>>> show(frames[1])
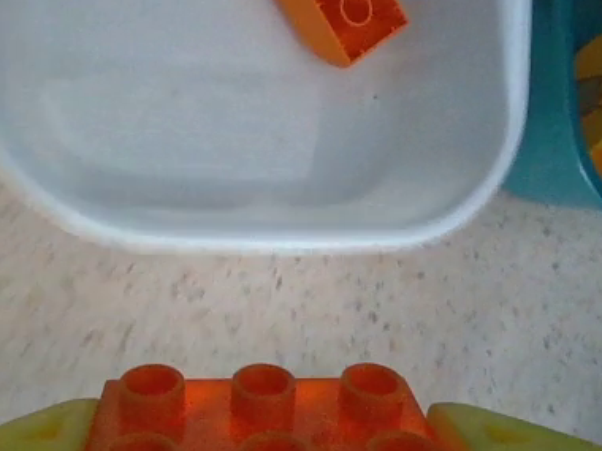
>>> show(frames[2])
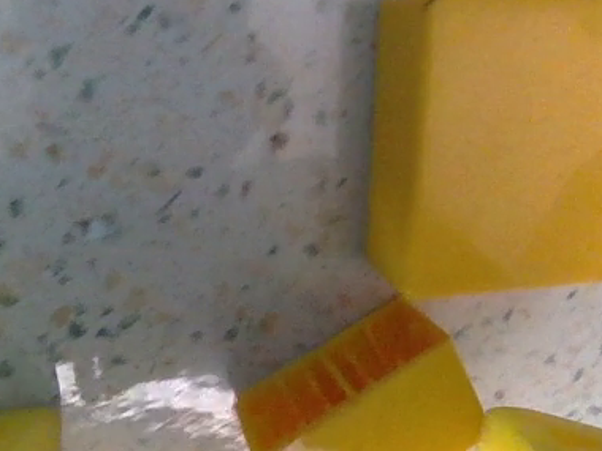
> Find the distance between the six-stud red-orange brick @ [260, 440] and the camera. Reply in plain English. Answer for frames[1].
Around 7.5 cm.
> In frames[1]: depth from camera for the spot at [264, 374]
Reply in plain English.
Somewhere near 9.1 cm.
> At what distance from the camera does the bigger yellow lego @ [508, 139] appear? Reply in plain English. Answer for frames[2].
Roughly 7.8 cm.
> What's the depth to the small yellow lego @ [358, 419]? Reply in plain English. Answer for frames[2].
8.7 cm from the camera.
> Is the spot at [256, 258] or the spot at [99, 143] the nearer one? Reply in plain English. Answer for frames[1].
The spot at [99, 143] is nearer the lens.
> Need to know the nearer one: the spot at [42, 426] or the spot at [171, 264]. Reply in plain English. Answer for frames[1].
The spot at [42, 426] is nearer the lens.
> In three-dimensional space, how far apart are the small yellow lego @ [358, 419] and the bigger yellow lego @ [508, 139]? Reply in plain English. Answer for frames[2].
approx 4.3 cm
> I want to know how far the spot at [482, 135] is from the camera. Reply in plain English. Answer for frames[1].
Looks like 19.9 cm.
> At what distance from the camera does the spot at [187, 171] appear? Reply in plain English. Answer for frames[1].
Estimated at 21.3 cm.
